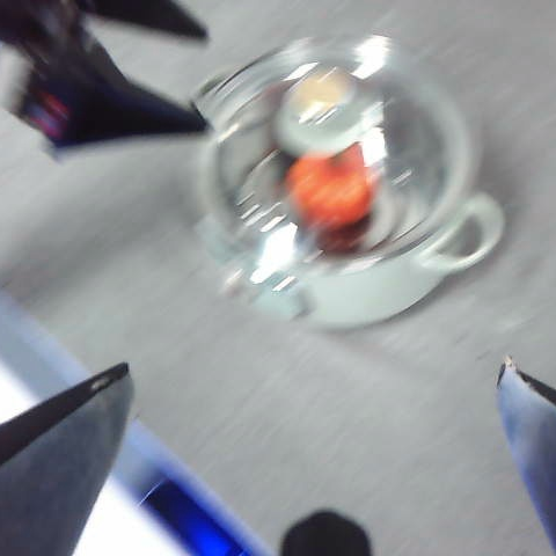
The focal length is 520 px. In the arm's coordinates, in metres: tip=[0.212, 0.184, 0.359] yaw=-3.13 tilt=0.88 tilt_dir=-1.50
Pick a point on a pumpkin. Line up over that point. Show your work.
Pumpkin: at (331, 189)
Going straight down, the gripper lands at: (340, 510)
Offset right in the image ~ -0.003 m
Offset up in the image ~ 0.250 m
Image right, in the arm's axes = (cos(yaw), sin(yaw)) = (cos(-3.13), sin(-3.13)) = (-1.000, -0.012)
Image up, in the arm's axes = (-sin(yaw), cos(yaw)) = (0.012, -1.000)
Move = offset right * image right + offset up * image up = -0.003 * (-1.000, -0.012) + 0.250 * (0.012, -1.000) = (0.006, -0.250) m
Target = tip + move = (0.212, 0.184) + (0.006, -0.250) = (0.218, -0.066) m
Length of the move = sqrt(0.006**2 + (-0.250)**2) = 0.250 m
Lined up to begin with (within 0.02 m)? 0.250 >= 0.02, so no
